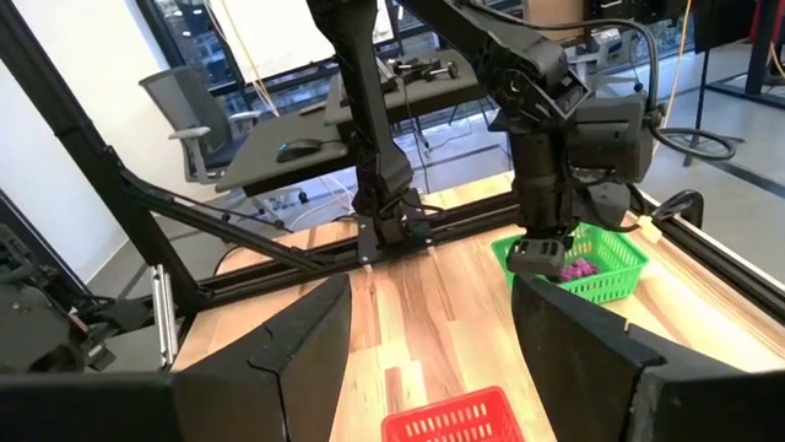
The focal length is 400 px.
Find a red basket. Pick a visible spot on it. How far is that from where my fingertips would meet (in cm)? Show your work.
Where the fingertips would meet: at (438, 288), depth ~ 10.9 cm
Red basket: at (472, 418), depth ~ 35.4 cm
Forward = object depth - fingertip depth = 35.4 - 10.9 = 24.5 cm
Right of the fingertips ~ 5.5 cm
Down from the fingertips ~ 15.9 cm
Straight-line distance = sqrt(forward**2 + right**2 + down**2) = sqrt(24.5**2 + 5.5**2 + 15.9**2) = 29.7 cm
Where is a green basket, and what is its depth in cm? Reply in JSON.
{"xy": [604, 247], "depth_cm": 52.3}
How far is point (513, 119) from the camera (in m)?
0.397
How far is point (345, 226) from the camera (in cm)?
79.5
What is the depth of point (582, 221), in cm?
42.8
